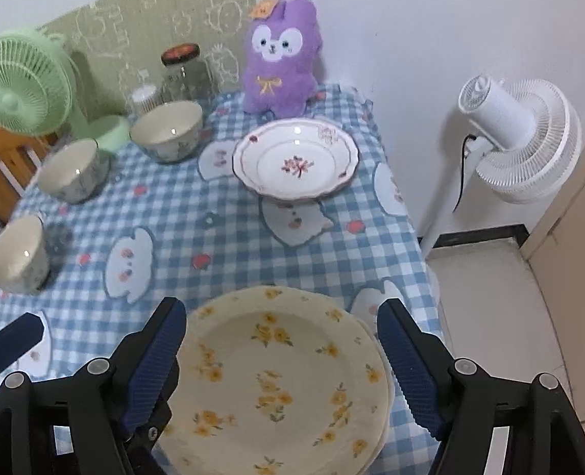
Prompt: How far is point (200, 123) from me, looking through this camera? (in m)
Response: Approximately 0.439 meters.

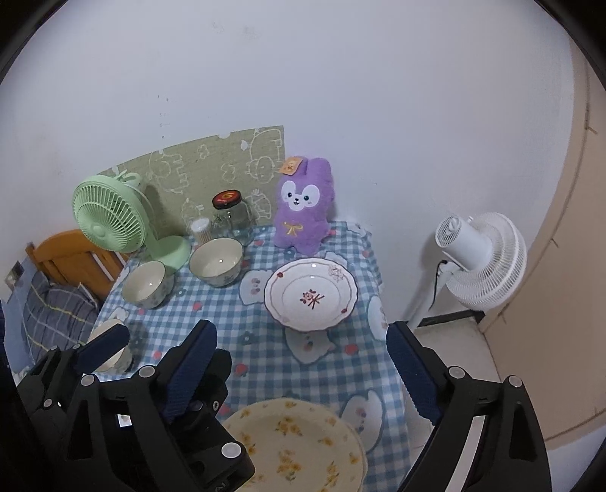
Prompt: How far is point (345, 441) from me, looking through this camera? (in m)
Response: Approximately 0.231 meters.

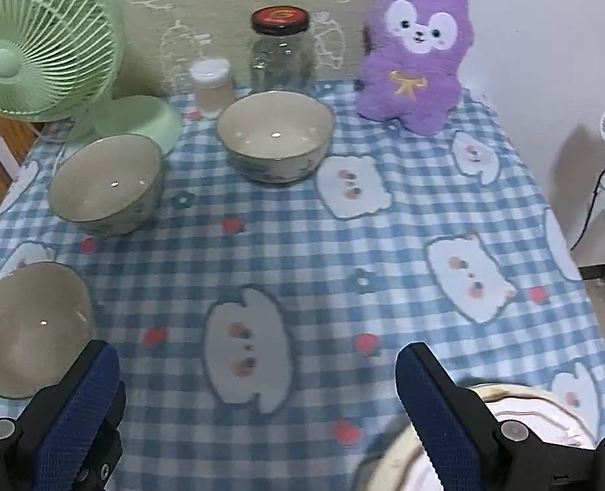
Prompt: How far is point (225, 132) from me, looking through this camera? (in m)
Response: Approximately 0.409 meters.

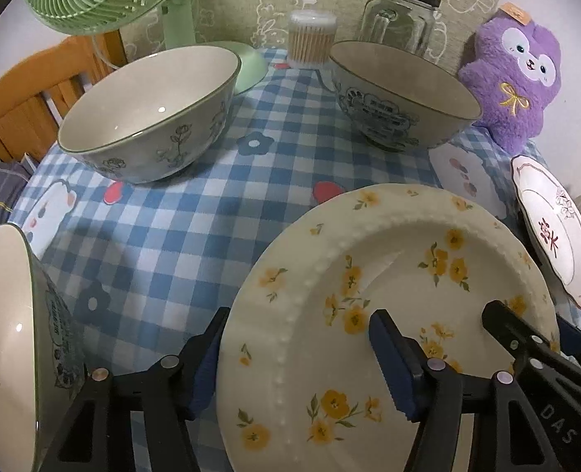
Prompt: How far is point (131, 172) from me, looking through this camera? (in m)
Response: Approximately 0.117 meters.

